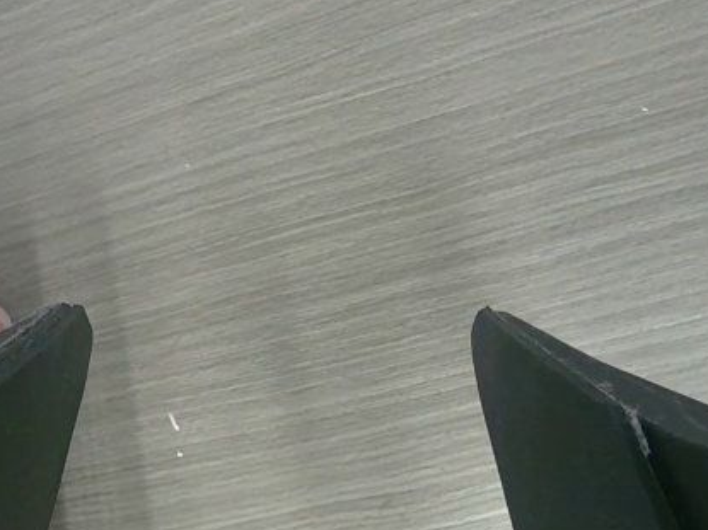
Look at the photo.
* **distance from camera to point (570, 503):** 0.105 meters.
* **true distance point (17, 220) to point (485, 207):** 0.282 meters.
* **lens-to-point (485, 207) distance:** 0.352 meters.
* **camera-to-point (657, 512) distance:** 0.081 meters.
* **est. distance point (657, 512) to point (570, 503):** 0.025 meters.
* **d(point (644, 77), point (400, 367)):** 0.192 meters.
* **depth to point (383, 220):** 0.360 meters.
